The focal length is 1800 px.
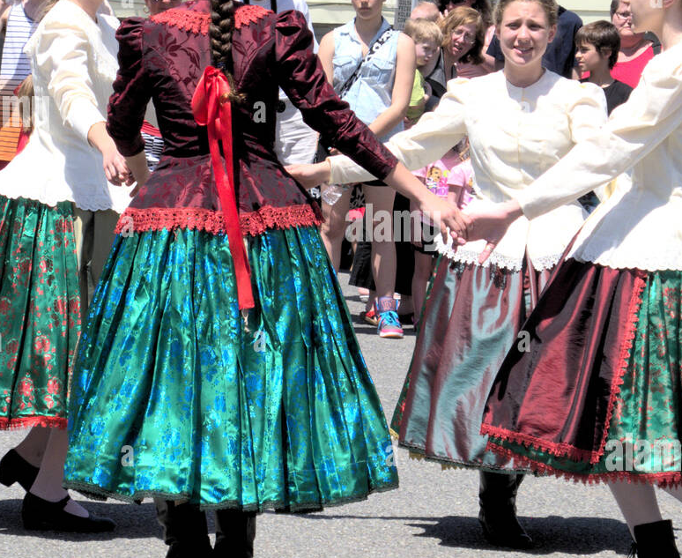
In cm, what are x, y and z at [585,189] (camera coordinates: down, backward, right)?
(-25, -498, 68)

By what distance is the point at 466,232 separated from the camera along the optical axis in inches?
206

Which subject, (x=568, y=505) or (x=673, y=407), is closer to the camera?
(x=673, y=407)

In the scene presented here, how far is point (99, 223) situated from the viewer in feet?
19.3

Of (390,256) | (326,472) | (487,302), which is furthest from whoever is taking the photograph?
(390,256)

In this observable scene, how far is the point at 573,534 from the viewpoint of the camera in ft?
19.9

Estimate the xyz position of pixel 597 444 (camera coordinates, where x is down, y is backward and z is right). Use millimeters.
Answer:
(444, -4805, 688)

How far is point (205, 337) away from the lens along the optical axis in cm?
473

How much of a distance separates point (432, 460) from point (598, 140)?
1337mm

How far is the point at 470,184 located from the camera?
7.11 m

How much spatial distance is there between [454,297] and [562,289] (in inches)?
34.4

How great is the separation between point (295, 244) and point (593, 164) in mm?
843

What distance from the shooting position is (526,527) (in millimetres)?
6149

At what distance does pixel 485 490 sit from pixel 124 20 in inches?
78.3

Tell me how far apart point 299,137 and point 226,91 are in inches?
209

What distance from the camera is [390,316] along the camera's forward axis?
1033cm

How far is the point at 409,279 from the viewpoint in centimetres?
1112

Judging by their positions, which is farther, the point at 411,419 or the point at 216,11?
the point at 411,419

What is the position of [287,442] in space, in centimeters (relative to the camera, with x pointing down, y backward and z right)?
(43, -470, -14)

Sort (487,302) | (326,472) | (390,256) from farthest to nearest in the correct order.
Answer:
(390,256) > (487,302) > (326,472)

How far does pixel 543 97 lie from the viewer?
590cm

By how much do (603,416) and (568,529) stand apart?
1.40m

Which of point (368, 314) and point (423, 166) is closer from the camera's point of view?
point (423, 166)
